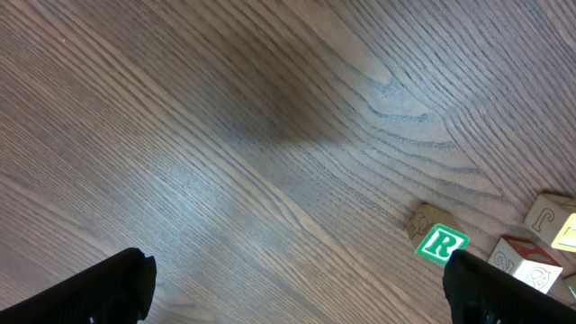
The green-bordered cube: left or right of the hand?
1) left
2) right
2) right

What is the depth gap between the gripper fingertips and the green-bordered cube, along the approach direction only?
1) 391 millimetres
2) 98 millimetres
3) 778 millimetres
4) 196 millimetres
2) 98 millimetres

